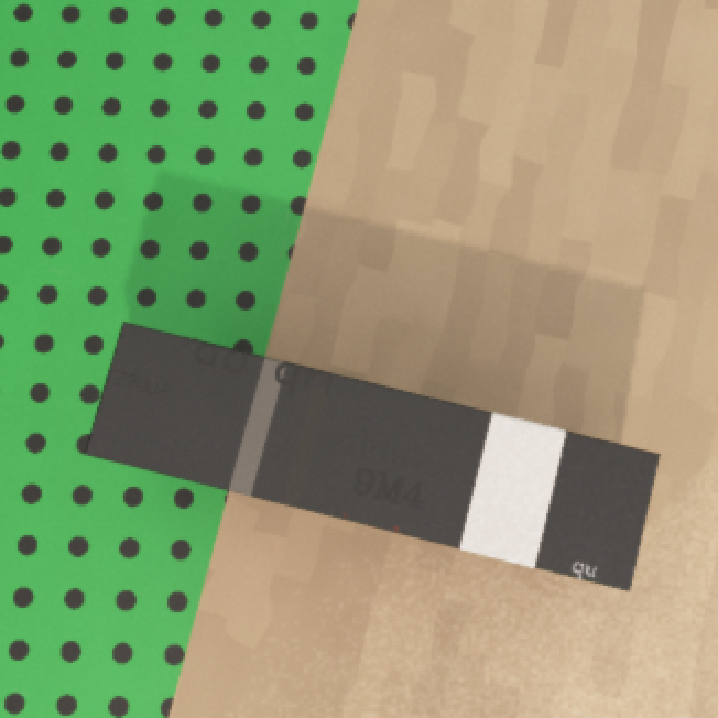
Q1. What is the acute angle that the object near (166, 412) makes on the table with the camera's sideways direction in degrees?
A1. ~15°

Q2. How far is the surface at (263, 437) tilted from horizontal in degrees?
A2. ~0°

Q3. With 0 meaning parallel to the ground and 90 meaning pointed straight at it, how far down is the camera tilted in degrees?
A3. ~80°

